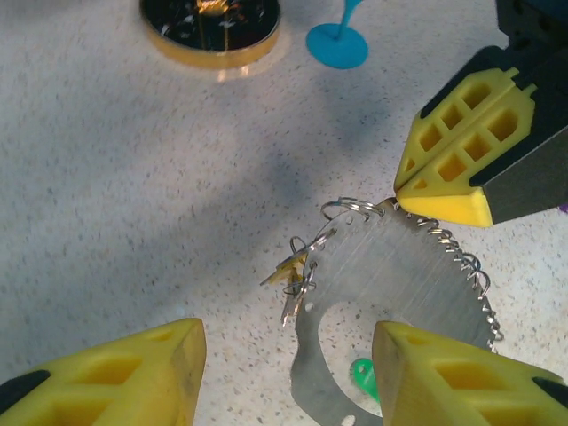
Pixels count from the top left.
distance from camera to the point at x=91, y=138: 31 cm
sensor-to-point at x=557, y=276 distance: 31 cm
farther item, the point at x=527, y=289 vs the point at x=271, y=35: the point at x=271, y=35
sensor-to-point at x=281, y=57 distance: 39 cm
